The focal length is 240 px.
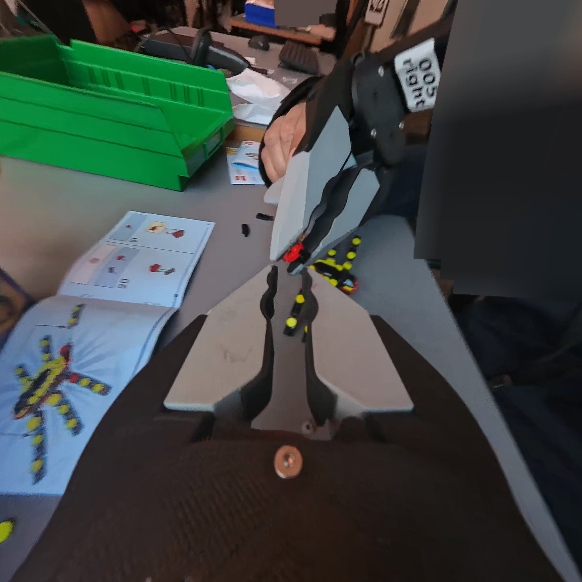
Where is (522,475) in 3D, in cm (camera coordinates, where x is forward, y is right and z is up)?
(17.0, 16.1, -12.8)

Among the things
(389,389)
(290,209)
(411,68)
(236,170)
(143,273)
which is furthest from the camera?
(236,170)

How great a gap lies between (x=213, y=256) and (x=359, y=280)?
16.5 cm

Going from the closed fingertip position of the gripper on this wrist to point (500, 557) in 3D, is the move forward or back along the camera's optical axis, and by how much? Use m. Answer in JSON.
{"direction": "back", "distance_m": 0.113}

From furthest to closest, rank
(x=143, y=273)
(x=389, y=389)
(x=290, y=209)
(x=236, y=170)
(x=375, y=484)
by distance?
(x=236, y=170) > (x=143, y=273) > (x=290, y=209) > (x=389, y=389) > (x=375, y=484)

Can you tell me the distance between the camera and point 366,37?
10.064 ft

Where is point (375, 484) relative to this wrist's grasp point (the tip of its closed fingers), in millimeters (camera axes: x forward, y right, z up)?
(-106, 16, -52)

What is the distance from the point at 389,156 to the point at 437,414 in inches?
7.17

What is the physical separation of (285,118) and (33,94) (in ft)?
0.955

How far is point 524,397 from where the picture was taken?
216 mm

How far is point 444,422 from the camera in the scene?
0.060 meters

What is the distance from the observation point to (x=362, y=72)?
15.5 cm

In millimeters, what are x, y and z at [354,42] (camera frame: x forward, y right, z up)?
(2708, 708, 2755)

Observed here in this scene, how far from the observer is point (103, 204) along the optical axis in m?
0.299

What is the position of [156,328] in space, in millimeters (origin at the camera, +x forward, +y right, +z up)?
(191, -105, -30)

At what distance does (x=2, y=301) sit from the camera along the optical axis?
0.561 feet

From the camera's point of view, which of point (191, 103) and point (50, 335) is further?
point (191, 103)

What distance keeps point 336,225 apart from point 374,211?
47mm

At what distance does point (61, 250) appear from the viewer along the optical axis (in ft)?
0.805

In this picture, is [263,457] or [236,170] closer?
[263,457]

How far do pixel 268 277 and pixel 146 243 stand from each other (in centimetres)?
21.2

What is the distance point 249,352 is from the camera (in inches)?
3.11

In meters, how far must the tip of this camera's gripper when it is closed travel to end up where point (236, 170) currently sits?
0.317

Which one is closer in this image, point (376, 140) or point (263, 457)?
point (263, 457)

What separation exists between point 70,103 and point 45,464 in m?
0.341

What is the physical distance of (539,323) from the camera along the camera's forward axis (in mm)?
227

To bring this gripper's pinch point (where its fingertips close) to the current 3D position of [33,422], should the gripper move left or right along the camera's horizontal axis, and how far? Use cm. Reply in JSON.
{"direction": "left", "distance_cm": 15.5}
